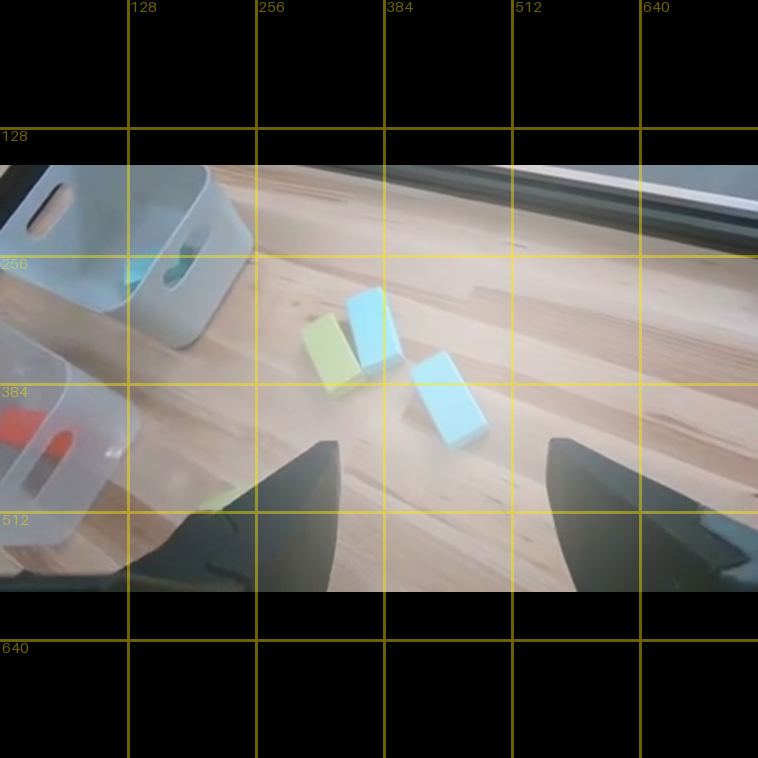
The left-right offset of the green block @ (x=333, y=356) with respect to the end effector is 5.8 centimetres left.
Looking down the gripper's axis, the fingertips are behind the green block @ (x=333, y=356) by 27.7 centimetres.
